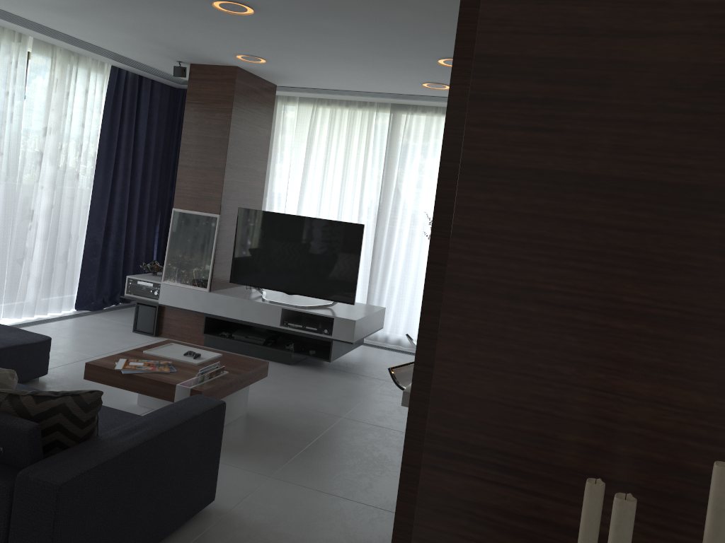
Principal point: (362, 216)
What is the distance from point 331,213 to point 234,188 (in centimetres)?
141

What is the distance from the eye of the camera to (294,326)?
533 cm

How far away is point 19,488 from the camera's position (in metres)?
1.97

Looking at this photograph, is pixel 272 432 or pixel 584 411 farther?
pixel 272 432

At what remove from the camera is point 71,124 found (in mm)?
6042

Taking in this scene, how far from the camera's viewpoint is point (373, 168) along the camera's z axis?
6.76 meters

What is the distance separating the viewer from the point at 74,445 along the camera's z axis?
2269mm

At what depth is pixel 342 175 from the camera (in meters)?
6.84

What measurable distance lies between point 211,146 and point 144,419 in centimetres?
353

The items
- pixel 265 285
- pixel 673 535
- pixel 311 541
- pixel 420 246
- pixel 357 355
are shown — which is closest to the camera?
pixel 673 535

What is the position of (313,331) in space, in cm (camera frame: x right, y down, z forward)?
(-41, 98, 527)

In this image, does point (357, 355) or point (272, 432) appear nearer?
point (272, 432)

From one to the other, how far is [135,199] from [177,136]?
0.95 metres

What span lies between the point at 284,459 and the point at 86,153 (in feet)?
13.6

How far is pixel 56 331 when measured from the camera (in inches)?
218

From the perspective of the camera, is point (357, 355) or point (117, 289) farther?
point (117, 289)

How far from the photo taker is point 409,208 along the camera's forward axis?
6.64 metres

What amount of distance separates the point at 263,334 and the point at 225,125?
1905 mm

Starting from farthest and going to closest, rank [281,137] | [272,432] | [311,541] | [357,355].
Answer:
[281,137], [357,355], [272,432], [311,541]

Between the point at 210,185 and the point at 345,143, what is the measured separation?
5.72 ft

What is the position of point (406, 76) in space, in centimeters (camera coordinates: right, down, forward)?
(37, -115, 516)

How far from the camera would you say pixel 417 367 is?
96.6 inches

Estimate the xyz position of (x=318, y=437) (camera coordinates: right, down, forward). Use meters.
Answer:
(-0.27, 1.37, 3.88)
